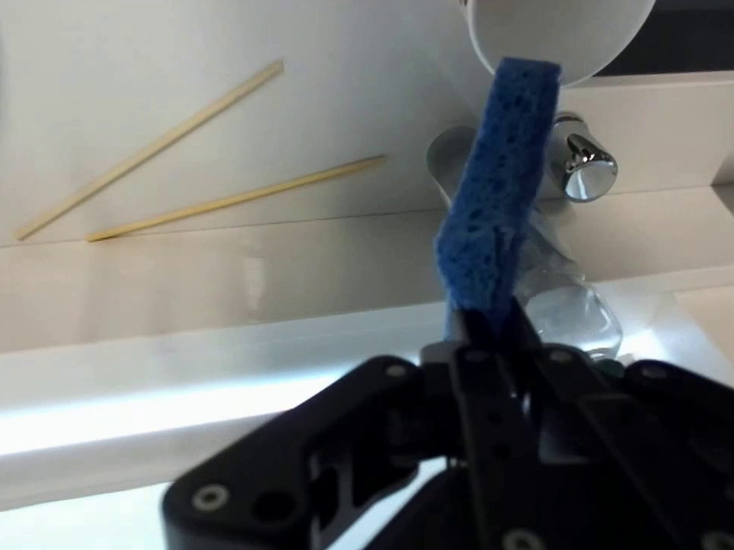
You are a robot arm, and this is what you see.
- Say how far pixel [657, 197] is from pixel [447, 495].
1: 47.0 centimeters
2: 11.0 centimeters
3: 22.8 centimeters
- 1
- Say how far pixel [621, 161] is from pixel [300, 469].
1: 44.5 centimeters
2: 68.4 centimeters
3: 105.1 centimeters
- 1
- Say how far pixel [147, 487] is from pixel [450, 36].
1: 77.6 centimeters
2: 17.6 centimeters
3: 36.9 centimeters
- 3
